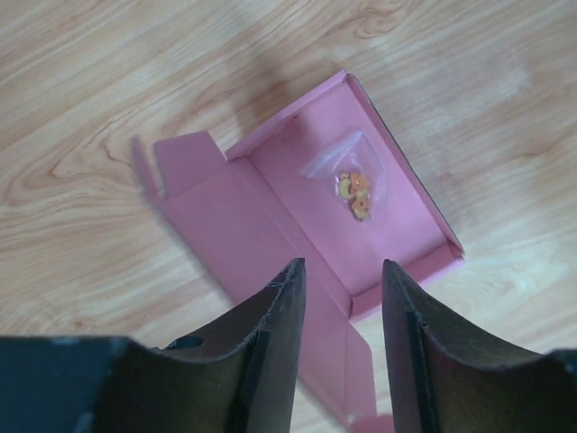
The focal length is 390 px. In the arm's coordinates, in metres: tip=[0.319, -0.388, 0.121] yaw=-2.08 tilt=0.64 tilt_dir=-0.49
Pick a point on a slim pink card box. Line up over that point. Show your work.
Slim pink card box: at (253, 216)
Where the gripper would land: (346, 207)
Error right in the picture ≈ -0.048 m
Error up in the picture ≈ 0.005 m (measured parallel to the ground, though from here the point appears below the landing spot)
Picture right, in the arm's axes = (cos(yaw), sin(yaw)) = (cos(-2.08), sin(-2.08)) = (-0.487, -0.873)
Picture up, in the arm's axes = (-sin(yaw), cos(yaw)) = (0.873, -0.487)
Move = error right × picture right + error up × picture up = -0.048 × (-0.487, -0.873) + 0.005 × (0.873, -0.487) = (0.028, 0.039) m
Goal = tip + move = (0.319, -0.388) + (0.028, 0.039) = (0.347, -0.349) m
Distance to move = √(0.028² + 0.039²) = 0.048 m
Lined up before the move (within 0.02 m)? 0.048 ≥ 0.02, so no
